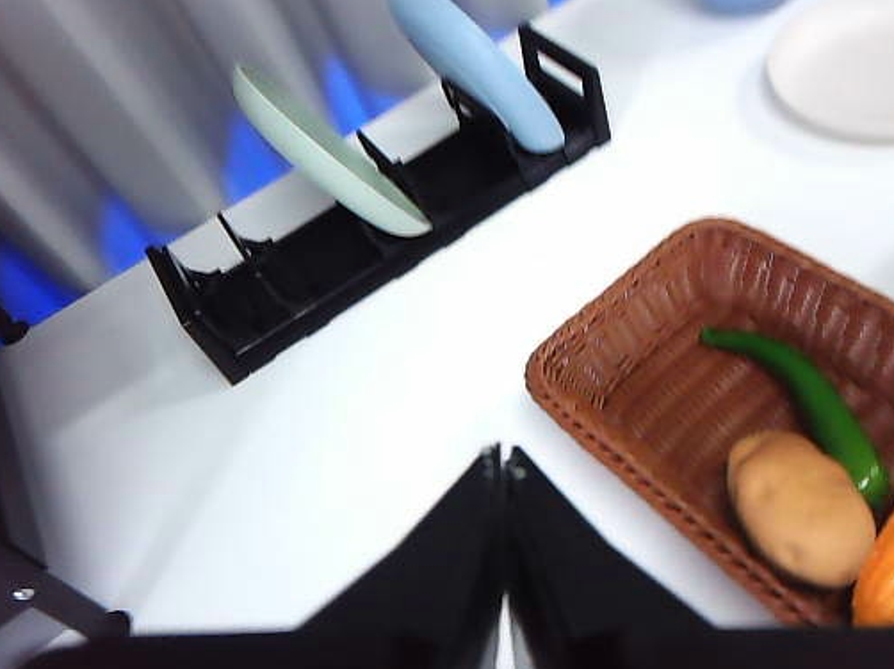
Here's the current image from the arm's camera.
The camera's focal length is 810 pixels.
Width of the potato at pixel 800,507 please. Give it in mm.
90 mm
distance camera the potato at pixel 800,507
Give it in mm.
430 mm
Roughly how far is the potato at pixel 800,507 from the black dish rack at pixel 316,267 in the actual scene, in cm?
45.1 cm
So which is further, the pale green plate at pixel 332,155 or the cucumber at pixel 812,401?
the pale green plate
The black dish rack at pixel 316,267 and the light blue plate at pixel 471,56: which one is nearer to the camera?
the light blue plate
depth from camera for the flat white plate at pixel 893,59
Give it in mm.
724 mm
